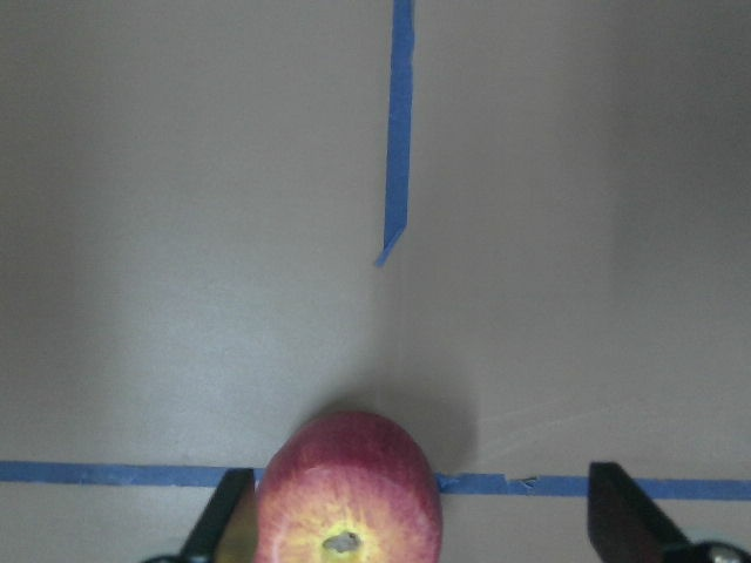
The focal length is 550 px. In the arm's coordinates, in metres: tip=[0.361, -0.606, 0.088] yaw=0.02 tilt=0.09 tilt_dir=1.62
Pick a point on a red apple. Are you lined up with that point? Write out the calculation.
Red apple: at (350, 494)
Going straight down, the gripper lands at: (405, 404)
Offset right in the picture ≈ -0.022 m
Offset up in the picture ≈ -0.019 m
Picture right, in the arm's axes = (cos(yaw), sin(yaw)) = (cos(0.02), sin(0.02)) = (1.000, 0.020)
Picture up, in the arm's axes = (-sin(yaw), cos(yaw)) = (-0.020, 1.000)
Move = offset right · picture right + offset up · picture up = -0.022 · (1.000, 0.020) + (-0.019) · (-0.020, 1.000) = (-0.022, -0.019) m
New position = tip + move = (0.361, -0.606) + (-0.022, -0.019) = (0.339, -0.625) m
Distance to move = √((-0.022)² + (-0.019)²) = 0.029 m
Lined up (within 0.02 m)? 0.029 ≥ 0.02, so no
